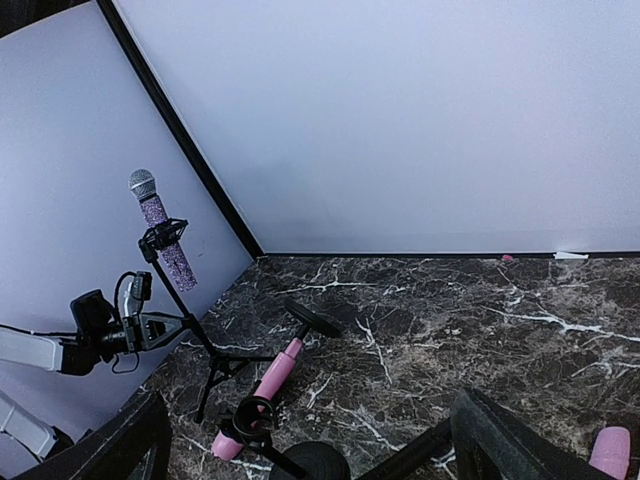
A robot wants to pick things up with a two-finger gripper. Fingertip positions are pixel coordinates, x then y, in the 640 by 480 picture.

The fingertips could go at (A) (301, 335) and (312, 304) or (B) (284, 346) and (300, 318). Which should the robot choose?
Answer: A

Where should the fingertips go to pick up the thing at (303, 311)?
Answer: [[298, 334], [311, 304]]

